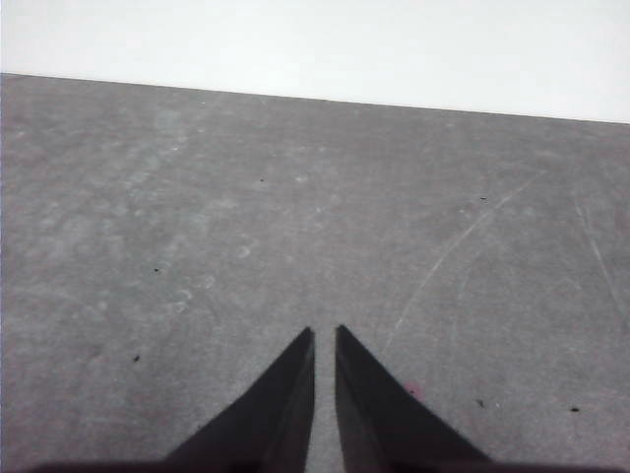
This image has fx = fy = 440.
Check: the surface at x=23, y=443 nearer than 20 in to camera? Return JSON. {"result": true}
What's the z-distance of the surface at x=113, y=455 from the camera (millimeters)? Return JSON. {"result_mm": 211}
